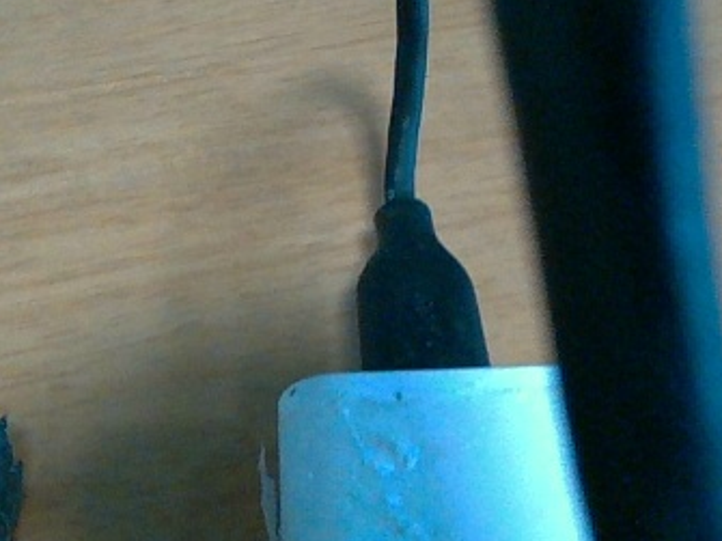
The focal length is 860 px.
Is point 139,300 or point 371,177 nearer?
point 139,300

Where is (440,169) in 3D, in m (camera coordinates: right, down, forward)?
(0.013, -0.017, 0.151)

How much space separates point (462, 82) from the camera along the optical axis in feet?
0.546

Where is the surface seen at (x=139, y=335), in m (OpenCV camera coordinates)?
(-0.033, 0.009, 0.123)

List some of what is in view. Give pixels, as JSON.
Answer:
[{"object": "black cable", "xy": [406, 93]}]

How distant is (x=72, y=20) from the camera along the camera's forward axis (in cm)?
17.1

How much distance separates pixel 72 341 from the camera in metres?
0.122

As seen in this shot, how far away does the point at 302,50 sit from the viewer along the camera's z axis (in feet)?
0.555

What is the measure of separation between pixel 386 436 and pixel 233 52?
101 mm

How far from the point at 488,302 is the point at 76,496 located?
0.216 feet

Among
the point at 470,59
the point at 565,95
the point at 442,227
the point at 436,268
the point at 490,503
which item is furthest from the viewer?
the point at 470,59

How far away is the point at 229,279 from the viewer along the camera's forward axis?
0.132 meters

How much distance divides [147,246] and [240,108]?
36 millimetres

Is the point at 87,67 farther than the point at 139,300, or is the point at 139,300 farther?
the point at 87,67

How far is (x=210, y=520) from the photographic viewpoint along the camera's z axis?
0.107m

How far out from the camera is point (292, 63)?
0.166 metres

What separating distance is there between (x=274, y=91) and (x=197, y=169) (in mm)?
25

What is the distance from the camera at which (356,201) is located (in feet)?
0.473
